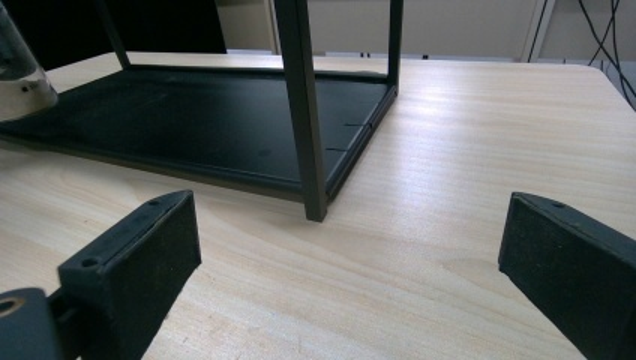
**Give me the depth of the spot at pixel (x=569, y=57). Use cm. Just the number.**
126.3

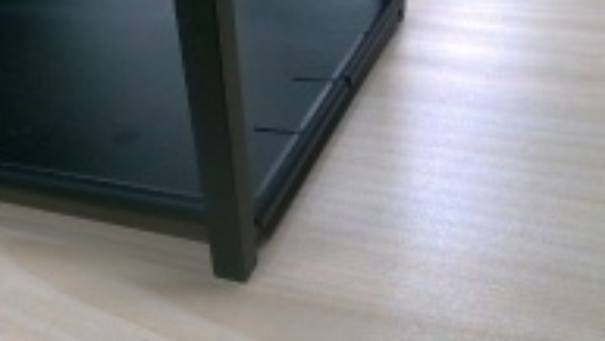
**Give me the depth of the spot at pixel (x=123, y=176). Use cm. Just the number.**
21.5

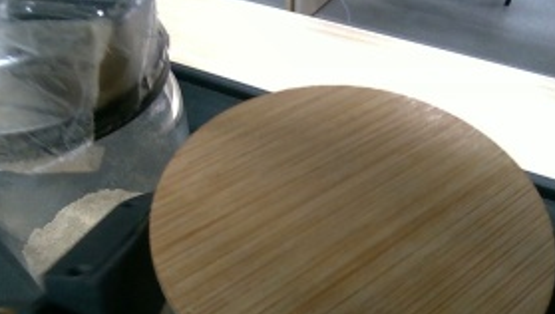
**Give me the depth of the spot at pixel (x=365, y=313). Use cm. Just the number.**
5.2

